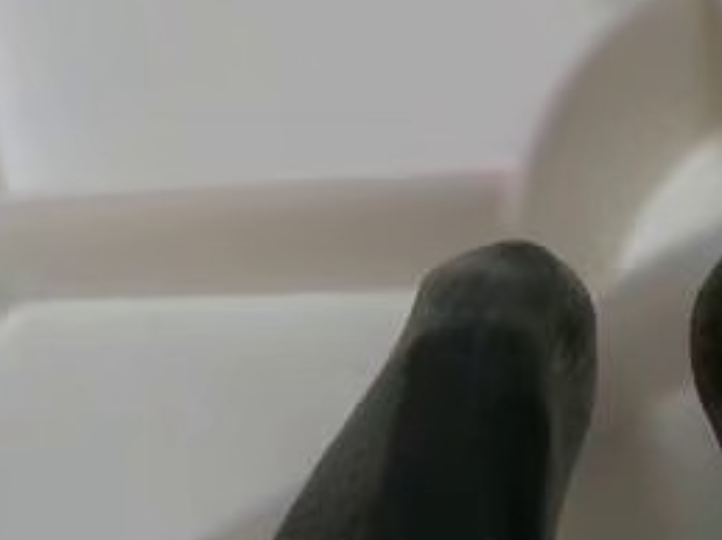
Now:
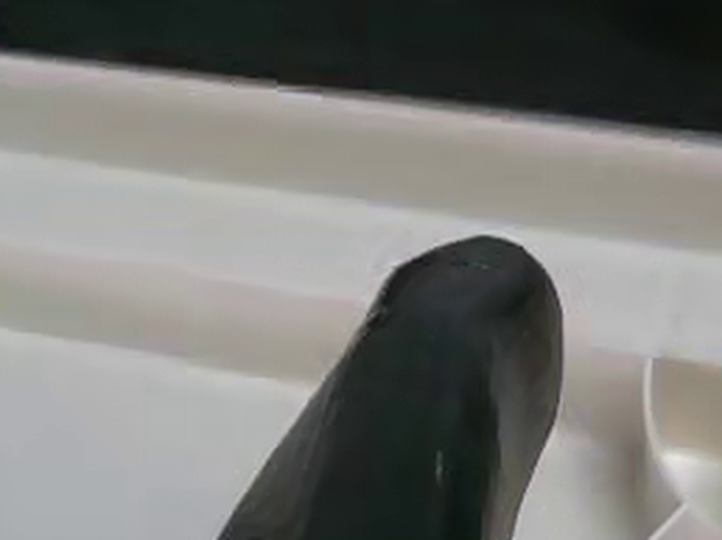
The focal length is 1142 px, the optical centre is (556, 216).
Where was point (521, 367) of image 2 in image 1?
on the gripper
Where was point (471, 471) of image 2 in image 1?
on the gripper
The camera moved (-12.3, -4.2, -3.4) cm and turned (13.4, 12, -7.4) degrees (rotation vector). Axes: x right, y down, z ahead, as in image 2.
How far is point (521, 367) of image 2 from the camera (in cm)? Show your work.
Same point in image 1: it moves with the camera, so can't triangulate
Depth by eye ≈ 8.6 cm
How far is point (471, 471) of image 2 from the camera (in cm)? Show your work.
Same point in image 1: it moves with the camera, so can't triangulate
Depth by eye ≈ 6.7 cm
